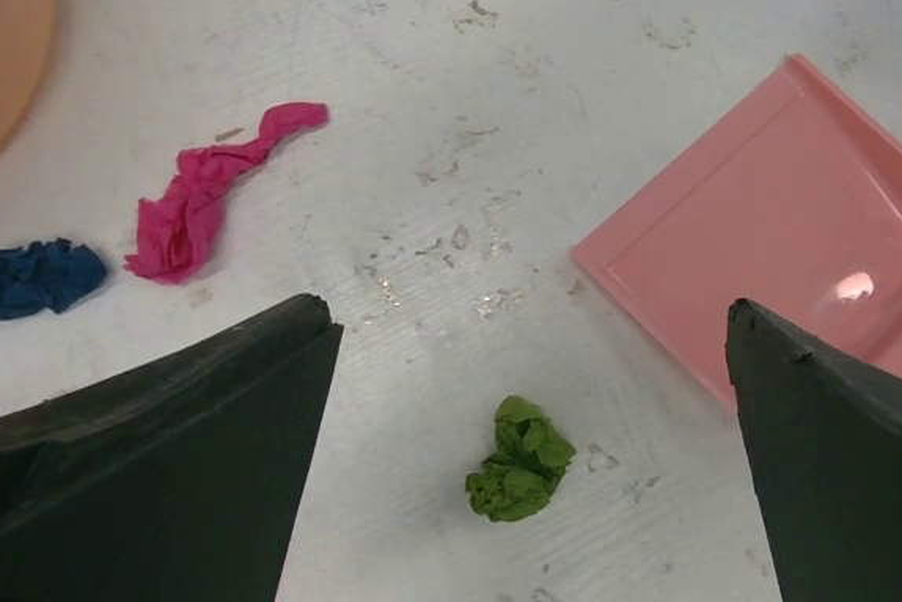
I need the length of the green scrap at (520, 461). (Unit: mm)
45 mm

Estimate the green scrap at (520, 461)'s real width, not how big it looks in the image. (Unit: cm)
2.9 cm

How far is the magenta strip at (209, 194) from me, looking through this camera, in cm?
27.9 cm

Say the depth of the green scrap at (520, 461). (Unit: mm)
274 mm

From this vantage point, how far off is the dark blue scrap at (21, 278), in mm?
271 mm

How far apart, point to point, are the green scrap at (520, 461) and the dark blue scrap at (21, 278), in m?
0.214 m

